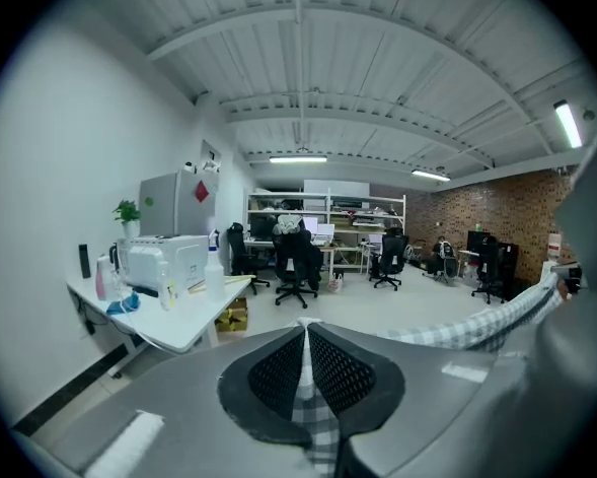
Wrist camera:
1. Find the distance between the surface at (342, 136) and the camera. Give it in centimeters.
approximately 263.6 centimeters
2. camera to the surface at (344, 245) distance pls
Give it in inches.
approximately 144.5 inches
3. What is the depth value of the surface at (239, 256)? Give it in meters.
approximately 2.280 meters
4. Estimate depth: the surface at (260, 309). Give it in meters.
approximately 1.838 meters
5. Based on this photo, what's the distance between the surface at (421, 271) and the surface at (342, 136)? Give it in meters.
approximately 3.953 meters
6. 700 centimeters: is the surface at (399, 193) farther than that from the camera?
no
